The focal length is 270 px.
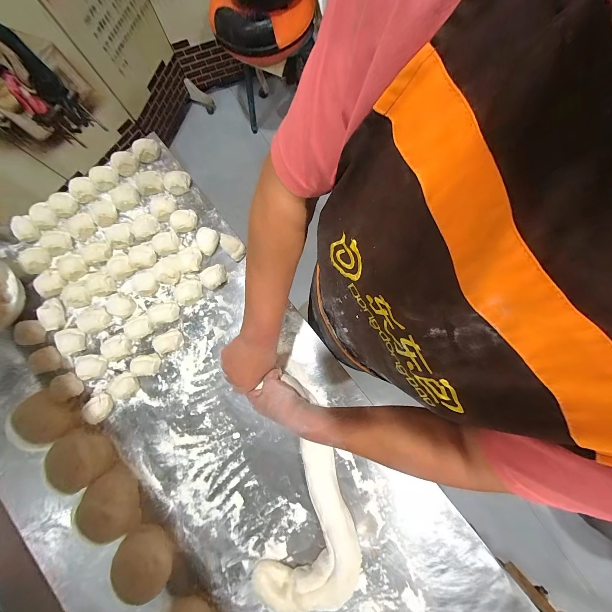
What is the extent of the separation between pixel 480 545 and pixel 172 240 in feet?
2.711

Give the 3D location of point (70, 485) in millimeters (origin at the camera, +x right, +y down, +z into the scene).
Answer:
(-408, 311, 461)

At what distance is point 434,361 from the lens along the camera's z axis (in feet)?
0.722

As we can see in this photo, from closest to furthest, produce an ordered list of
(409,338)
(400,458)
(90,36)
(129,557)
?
(409,338) → (400,458) → (129,557) → (90,36)

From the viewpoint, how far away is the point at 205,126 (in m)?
1.445

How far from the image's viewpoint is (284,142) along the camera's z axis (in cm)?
23.5

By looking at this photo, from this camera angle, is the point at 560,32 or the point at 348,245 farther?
the point at 348,245

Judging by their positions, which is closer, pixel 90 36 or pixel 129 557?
pixel 129 557

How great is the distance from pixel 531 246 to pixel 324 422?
0.310 meters

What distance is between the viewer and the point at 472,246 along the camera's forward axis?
0.145m

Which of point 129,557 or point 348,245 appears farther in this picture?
point 129,557

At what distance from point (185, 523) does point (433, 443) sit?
0.479 m

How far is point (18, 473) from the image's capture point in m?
0.483

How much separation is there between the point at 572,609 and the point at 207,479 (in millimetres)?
1710

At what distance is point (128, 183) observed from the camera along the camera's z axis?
1.932 ft

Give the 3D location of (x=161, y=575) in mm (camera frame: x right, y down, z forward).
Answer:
(-246, 457, 452)

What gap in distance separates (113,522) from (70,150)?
1210 millimetres

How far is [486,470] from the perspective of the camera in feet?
0.834

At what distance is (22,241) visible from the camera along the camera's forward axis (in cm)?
55.6

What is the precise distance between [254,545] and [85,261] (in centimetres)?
63.7

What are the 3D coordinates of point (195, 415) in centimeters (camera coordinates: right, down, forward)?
(-21.6, 21.4, 52.3)

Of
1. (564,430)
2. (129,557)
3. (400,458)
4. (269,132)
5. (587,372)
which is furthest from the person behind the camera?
(269,132)

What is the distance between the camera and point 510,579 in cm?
47.8
